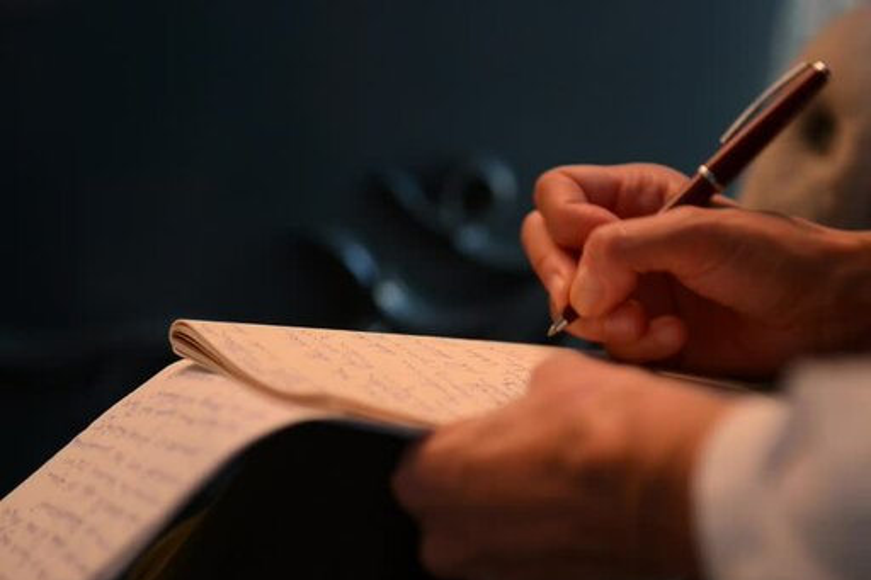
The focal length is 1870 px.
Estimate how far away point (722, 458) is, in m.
0.409
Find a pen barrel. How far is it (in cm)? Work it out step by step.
Position in the image: (764, 128)
Endpoints: (686, 203), (825, 70)
Apparent span = sqrt((825 - 686)^2 + (203 - 70)^2) = 192 px
Actual span: about 6.5 cm
Distance from the camera = focal length * actual span / apparent span = 1870 * 6.5 / 192 = 63.3 cm
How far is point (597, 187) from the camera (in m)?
0.707
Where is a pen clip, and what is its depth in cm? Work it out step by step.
Position in the image: (768, 97)
Endpoints: (718, 140), (822, 62)
Apparent span = sqrt((822 - 718)^2 + (140 - 62)^2) = 130 px
Actual span: about 4.5 cm
Distance from the camera = focal length * actual span / apparent span = 1870 * 4.5 / 130 = 64.7 cm
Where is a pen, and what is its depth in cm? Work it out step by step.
Position in the image: (742, 143)
Endpoints: (548, 334), (820, 62)
Apparent span = sqrt((820 - 548)^2 + (334 - 62)^2) = 385 px
Actual span: about 13.1 cm
Distance from the camera = focal length * actual span / apparent span = 1870 * 13.1 / 385 = 63.6 cm
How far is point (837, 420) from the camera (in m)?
0.398
